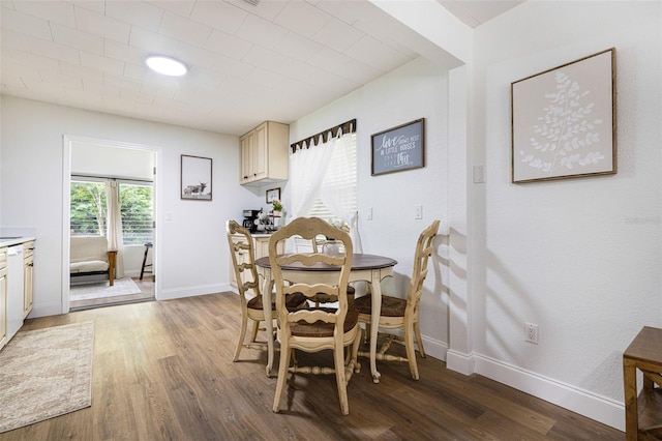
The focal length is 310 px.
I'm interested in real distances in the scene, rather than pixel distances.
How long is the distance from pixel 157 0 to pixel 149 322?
296 cm

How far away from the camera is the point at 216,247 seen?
4.77 metres

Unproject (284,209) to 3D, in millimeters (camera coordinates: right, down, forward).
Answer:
(-665, -157, 4430)

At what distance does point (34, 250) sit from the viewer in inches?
137

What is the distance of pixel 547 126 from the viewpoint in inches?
70.6

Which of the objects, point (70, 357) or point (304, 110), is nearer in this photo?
point (70, 357)

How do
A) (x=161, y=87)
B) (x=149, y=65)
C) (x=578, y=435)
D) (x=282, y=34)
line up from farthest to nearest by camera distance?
(x=161, y=87) > (x=149, y=65) > (x=282, y=34) > (x=578, y=435)

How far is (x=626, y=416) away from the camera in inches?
42.5

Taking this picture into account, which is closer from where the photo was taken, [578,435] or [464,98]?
[578,435]

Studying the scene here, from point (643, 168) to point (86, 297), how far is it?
19.9ft

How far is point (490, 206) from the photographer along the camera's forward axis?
81.8 inches

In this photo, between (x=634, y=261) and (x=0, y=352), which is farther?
(x=0, y=352)

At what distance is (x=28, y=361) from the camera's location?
2.32 m

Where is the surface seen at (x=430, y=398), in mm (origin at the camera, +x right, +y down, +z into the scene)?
(596, 1059, 1829)

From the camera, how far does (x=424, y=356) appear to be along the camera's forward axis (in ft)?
7.85

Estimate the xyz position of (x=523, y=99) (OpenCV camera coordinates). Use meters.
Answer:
(1.20, -0.75, 1.90)

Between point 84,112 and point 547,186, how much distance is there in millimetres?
4898

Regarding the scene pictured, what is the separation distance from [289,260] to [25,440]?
1.52 metres

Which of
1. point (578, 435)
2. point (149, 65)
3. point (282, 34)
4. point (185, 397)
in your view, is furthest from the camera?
point (149, 65)

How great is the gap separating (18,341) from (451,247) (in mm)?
3802

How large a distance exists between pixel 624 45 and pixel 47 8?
3384 millimetres

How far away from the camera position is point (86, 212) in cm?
621

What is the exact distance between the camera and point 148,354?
2.48 metres
